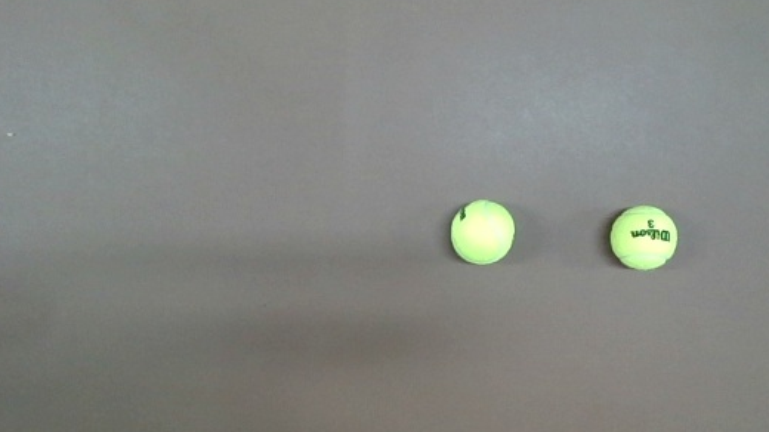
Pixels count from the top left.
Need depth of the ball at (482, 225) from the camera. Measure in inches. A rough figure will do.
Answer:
23
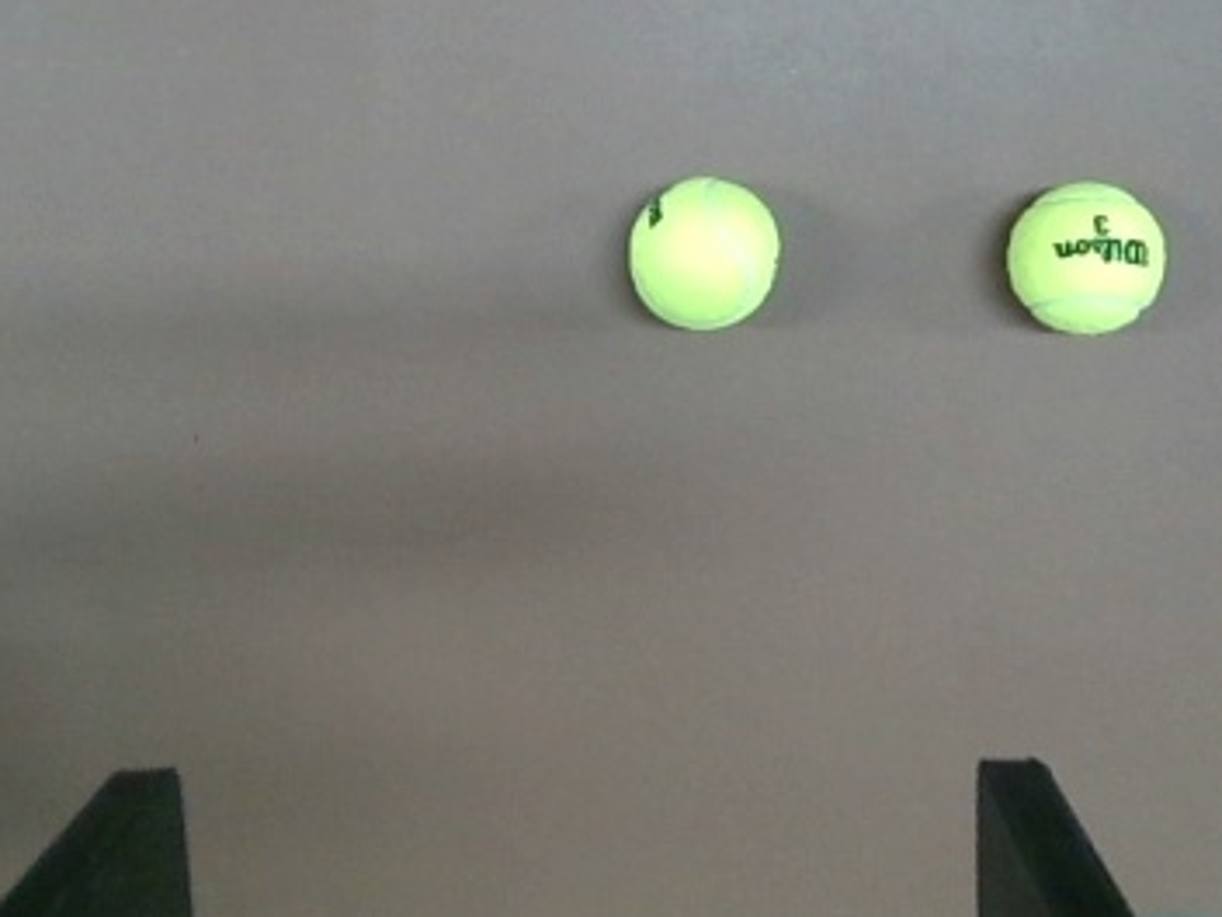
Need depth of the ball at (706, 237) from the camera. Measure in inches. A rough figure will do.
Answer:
23
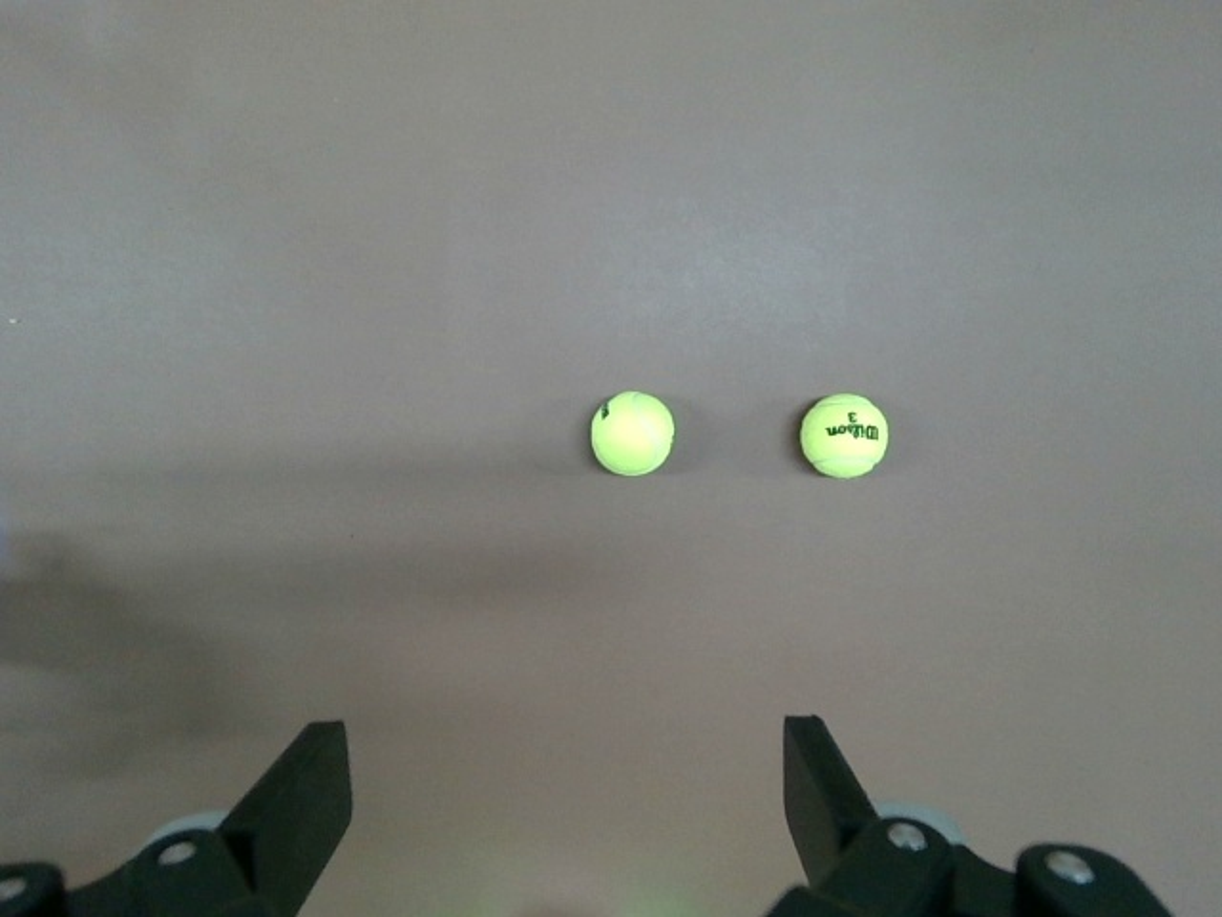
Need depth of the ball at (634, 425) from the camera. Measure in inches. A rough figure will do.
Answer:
22
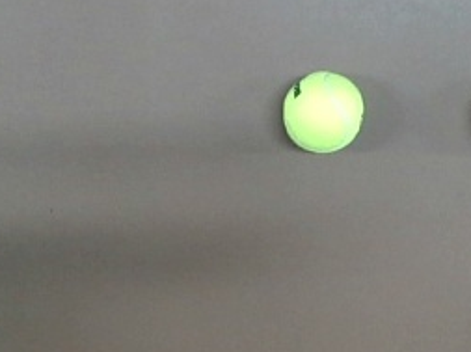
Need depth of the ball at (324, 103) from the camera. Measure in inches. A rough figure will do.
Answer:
23
